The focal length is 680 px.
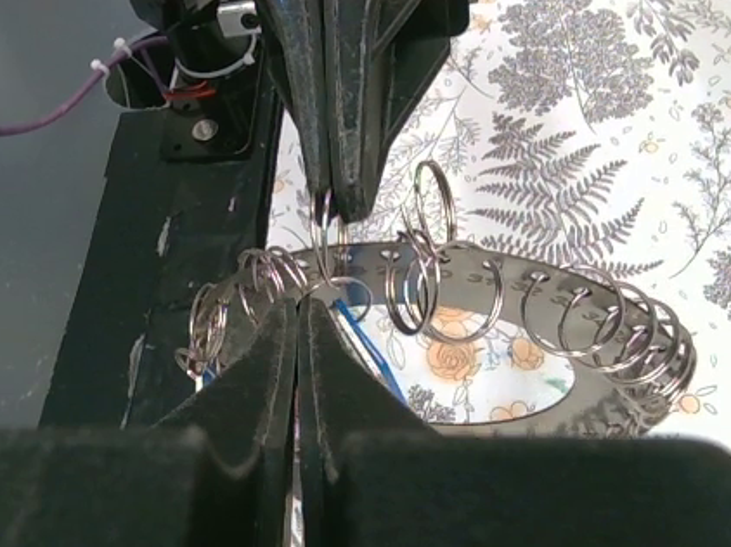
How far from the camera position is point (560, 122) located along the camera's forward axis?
0.45 meters

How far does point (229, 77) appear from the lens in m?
0.50

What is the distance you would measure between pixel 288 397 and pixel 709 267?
0.36 m

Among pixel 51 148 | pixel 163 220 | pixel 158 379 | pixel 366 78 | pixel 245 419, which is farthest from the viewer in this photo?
pixel 51 148

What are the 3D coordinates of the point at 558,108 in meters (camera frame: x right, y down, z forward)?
(0.128, -0.110, 0.458)

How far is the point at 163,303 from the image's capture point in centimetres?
42.5

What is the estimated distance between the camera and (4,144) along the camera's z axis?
20.38 inches

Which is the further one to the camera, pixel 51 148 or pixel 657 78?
pixel 51 148

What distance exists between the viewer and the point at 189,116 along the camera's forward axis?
495mm

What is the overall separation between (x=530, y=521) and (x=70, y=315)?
44.2cm

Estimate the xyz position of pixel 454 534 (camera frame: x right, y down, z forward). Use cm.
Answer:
(0.4, 1.2, 3.2)

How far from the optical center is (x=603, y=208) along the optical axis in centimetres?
41.6

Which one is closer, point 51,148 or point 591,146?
point 591,146

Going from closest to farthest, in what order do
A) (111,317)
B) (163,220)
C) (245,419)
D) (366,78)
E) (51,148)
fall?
(245,419) → (366,78) → (111,317) → (163,220) → (51,148)

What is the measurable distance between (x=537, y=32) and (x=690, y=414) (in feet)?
0.94

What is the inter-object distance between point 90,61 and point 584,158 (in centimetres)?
40.6

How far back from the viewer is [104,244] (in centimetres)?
45.3

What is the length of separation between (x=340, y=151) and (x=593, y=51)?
39.5cm

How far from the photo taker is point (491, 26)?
505 millimetres

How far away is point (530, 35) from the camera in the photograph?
1.624 ft

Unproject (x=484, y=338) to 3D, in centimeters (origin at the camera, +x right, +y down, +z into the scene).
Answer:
(6.5, 3.5, 38.6)

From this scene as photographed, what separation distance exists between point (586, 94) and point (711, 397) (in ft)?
0.69

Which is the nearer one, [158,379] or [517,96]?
[158,379]
